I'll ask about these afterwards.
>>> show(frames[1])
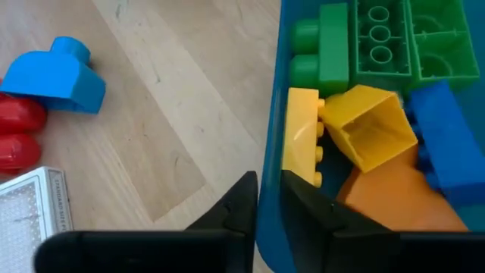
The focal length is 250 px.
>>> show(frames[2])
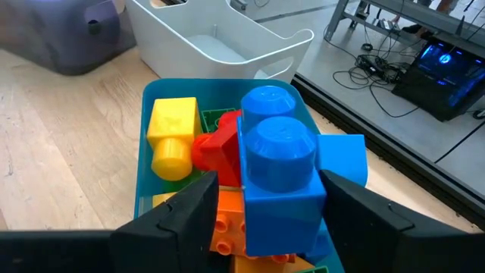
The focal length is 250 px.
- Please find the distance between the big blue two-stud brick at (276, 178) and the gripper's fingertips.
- Around 2 cm to the big blue two-stud brick at (276, 178).
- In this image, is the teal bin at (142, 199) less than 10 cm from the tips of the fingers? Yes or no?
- yes
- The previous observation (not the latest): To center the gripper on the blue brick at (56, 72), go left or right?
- I'd say left.
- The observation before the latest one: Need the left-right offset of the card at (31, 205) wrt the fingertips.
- It's 16 cm left.
